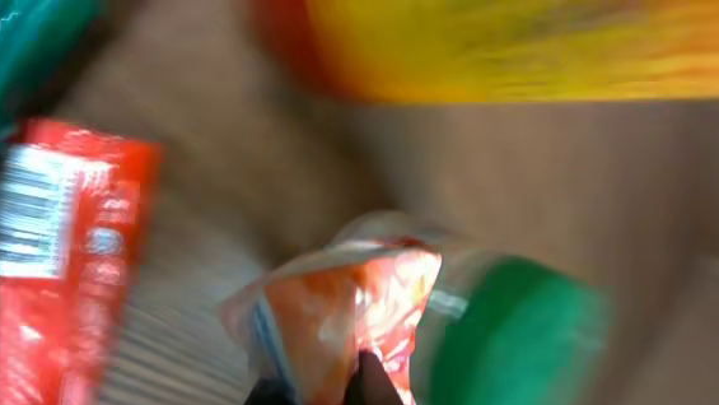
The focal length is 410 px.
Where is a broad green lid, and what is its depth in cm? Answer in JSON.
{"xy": [522, 344], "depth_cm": 12.1}
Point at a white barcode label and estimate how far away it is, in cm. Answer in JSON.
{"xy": [38, 172], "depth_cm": 9.8}
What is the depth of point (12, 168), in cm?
9.7
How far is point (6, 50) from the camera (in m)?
0.090
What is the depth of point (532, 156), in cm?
25.6
